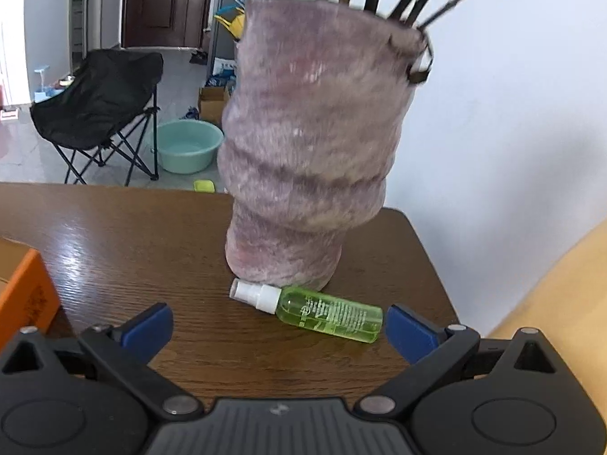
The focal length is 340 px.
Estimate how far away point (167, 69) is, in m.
3.130
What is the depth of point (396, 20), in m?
0.144
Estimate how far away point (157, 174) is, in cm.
163.0
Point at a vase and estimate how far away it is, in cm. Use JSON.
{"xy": [313, 116], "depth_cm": 17.8}
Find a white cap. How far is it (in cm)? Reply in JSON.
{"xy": [262, 297], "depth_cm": 27.6}
